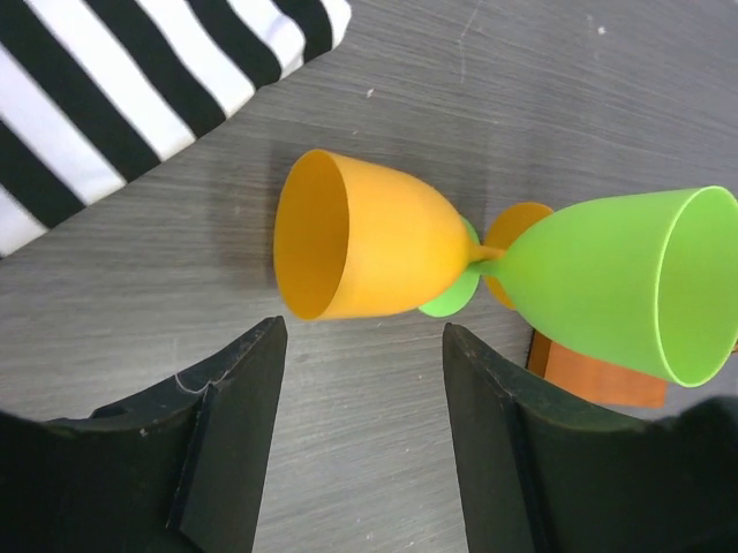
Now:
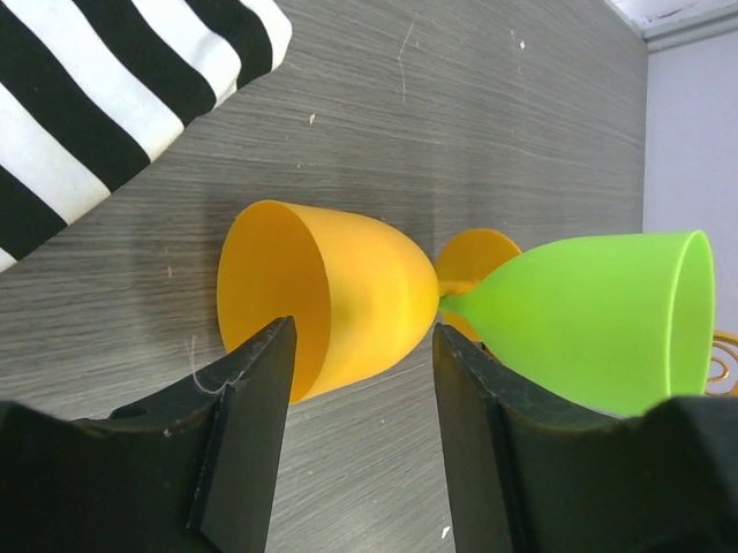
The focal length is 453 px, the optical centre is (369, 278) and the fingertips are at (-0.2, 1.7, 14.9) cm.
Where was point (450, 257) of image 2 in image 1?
[497, 230]
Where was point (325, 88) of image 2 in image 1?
[385, 66]
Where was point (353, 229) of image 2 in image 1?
[387, 183]
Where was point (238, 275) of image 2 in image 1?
[291, 217]
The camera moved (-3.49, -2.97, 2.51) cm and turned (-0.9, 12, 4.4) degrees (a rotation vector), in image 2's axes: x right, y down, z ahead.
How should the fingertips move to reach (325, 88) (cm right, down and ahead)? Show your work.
Match in image 1: (385, 66)
Lens distortion: small
Without the rotation = (385, 66) rotated by (0.9, -12, -4.4) degrees = (272, 56)
Shift in x = 272 − 325 = -53 px
Pixels from centre = 272 − 369 = -97 px
Depth = (focal length × move right − pixels from centre × move ahead) / shift = (453 × (-3.49) − (-97) × 2.51) / (-53) = (-1580.97 − (-243.47)) / (-53) = -1337.5 / (-53) = 25.2 cm
Right of the camera = (x − centre x) × depth / focal length = (325 − 369) × 25.2 / 453 = -2.4 cm
Down from the camera = (y − centre y) × depth / focal length = (88 − 278) × 25.2 / 453 = -10.6 cm
Offset = (right, down, depth) − fingertips = (-2.4, -10.6, 25.2) − (-0.2, 1.7, 14.9) = (-2.2, -12.3, 10.3) cm
Between the fingers? no
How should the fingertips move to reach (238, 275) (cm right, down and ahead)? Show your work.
Match in image 1: (291, 217)
Lens distortion: small
Without the rotation = (291, 217) rotated by (0.9, -12, -4.4) degrees = (183, 216)
Shift in y = 216 − 275 = -59 px
Pixels from centre = 216 − 278 = -62 px
Depth = (focal length × move down − pixels from centre × move ahead) / shift = (453 × (-2.97) − (-62) × 2.51) / (-59) = (-1345.41 − (-155.62)) / (-59) = -1189.79 / (-59) = 20.2 cm
Right of the camera = (x − centre x) × depth / focal length = (238 − 369) × 20.2 / 453 = -5.8 cm
Down from the camera = (y − centre y) × depth / focal length = (275 − 278) × 20.2 / 453 = -0.1 cm
Offset = (right, down, depth) − fingertips = (-5.8, -0.1, 20.2) − (-0.2, 1.7, 14.9) = (-5.6, -1.8, 5.3) cm
Between the fingers? no
